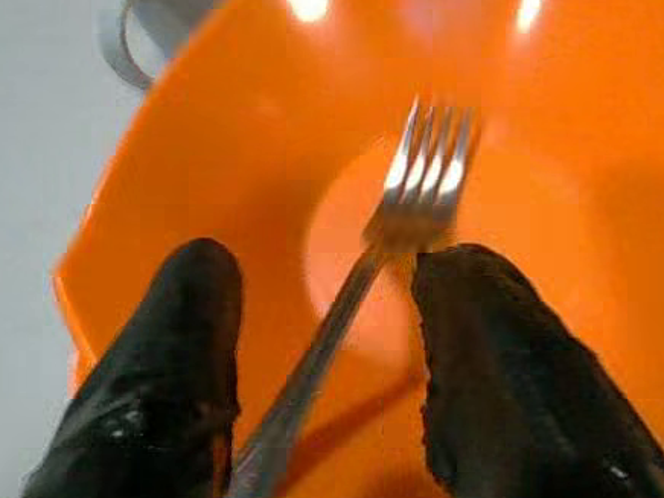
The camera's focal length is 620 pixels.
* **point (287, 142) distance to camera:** 21 centimetres.
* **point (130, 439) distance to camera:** 6 centimetres.
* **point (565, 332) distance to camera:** 7 centimetres.
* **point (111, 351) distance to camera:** 7 centimetres.
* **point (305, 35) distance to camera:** 20 centimetres.
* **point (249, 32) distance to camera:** 20 centimetres.
